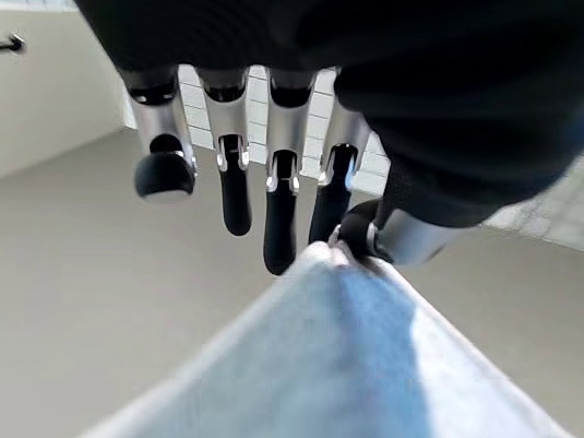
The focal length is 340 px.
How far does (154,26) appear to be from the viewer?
0.066 m

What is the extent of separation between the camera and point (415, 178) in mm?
76

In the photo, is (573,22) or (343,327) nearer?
(573,22)

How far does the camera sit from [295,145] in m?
0.144

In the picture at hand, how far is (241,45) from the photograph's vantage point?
0.068 m

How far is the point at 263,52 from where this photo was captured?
69 mm

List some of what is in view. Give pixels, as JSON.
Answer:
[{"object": "cloth", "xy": [358, 375]}]

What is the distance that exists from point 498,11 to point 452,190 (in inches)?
1.32

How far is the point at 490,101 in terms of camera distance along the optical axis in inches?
2.17

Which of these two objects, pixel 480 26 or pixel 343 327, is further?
pixel 343 327

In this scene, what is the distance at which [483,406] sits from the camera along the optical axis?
0.113 m

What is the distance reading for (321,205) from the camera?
14.4 centimetres

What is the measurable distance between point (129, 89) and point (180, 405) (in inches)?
6.46

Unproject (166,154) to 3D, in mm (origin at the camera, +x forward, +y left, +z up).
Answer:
(108, 40, 20)

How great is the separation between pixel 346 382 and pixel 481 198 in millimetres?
59

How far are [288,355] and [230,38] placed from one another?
3.08 inches

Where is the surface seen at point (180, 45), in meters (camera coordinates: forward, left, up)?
(0.070, 0.022, 0.034)
